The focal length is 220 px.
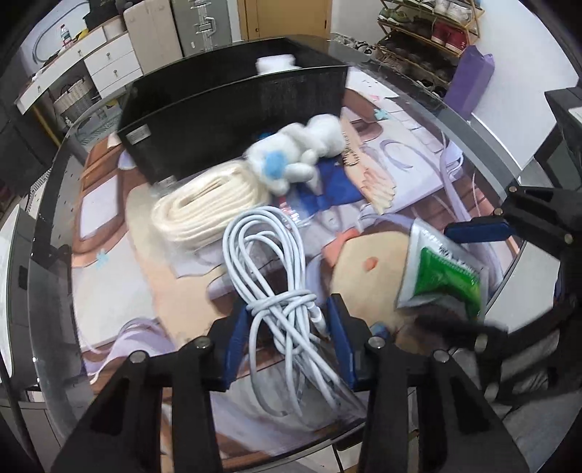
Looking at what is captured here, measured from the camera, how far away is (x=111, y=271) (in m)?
0.135

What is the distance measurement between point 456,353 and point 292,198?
16.9cm

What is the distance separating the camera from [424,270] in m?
0.125

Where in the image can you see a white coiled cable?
(269, 262)

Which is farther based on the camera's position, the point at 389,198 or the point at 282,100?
the point at 389,198

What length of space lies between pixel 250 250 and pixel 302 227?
0.038 meters

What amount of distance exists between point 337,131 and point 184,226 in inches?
5.34

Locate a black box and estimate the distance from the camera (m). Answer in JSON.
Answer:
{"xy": [232, 108], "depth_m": 0.129}

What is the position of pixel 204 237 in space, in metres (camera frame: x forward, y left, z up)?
(0.136, 0.054, 0.003)

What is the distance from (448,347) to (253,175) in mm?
183

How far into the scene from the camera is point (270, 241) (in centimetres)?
13.1

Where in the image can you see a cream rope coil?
(207, 207)

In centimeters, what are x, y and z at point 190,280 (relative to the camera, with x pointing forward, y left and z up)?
(13.5, 6.5, -2.5)

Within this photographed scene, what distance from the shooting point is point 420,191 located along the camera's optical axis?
0.168 m

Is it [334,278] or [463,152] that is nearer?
[334,278]

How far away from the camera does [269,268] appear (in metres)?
0.139

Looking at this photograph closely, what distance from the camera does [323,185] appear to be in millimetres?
167

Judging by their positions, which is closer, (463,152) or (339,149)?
(339,149)

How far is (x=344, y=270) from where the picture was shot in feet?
0.453

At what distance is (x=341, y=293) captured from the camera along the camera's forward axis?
0.132 meters

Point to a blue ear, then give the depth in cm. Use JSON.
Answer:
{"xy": [301, 156], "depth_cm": 13.9}
